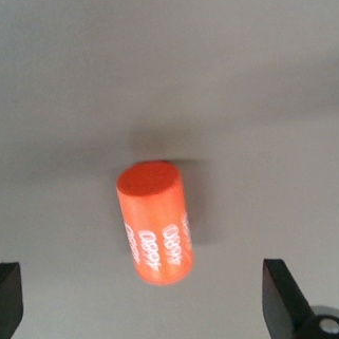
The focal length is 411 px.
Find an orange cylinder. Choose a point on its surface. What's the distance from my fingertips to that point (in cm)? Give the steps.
Where the fingertips would meet: at (144, 270), depth ≈ 16.4 cm
Orange cylinder: at (153, 222), depth ≈ 28.0 cm
Forward = object depth - fingertip depth = 28.0 - 16.4 = 11.6 cm
Right of the fingertips ≈ -0.1 cm
Down from the fingertips ≈ 1.1 cm
Distance = √(forward² + right² + down²) = √(11.6² + (-0.1)² + 1.1²) = 11.7 cm
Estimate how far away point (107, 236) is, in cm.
34.3
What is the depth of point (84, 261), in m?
0.356
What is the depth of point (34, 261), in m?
0.358
